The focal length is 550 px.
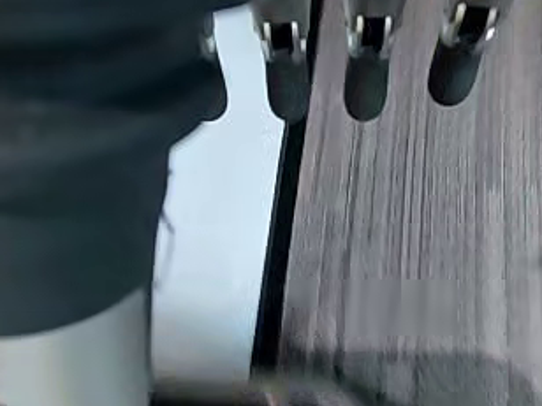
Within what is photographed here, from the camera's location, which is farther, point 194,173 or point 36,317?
point 194,173

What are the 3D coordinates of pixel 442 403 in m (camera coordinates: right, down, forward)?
(0.188, 0.220, 0.601)

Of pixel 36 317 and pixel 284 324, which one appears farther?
pixel 284 324

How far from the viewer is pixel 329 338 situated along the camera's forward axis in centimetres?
69.6

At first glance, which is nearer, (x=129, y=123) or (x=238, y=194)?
(x=129, y=123)

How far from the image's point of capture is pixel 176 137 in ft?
0.236

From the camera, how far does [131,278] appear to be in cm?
7.2

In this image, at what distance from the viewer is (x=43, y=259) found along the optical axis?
0.061m

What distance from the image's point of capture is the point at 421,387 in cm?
61.8

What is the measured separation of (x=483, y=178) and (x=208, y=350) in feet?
1.290

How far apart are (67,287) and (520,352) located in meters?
0.614

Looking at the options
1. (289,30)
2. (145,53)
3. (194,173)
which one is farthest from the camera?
(194,173)

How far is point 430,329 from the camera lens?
0.640 meters

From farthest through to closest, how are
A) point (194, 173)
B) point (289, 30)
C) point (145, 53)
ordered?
point (194, 173), point (289, 30), point (145, 53)

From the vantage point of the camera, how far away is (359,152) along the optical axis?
0.780 m

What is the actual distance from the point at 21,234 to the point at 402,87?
777mm

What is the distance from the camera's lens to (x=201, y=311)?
0.647m

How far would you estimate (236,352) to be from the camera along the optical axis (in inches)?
27.26

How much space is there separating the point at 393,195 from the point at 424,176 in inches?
1.84

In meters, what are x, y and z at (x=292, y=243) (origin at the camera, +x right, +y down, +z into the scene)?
(0.031, 0.057, 0.777)

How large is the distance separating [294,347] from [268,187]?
0.757ft

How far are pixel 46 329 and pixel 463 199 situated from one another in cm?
67.0

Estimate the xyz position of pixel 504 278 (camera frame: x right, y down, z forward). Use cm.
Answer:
(26.2, 8.5, 62.3)
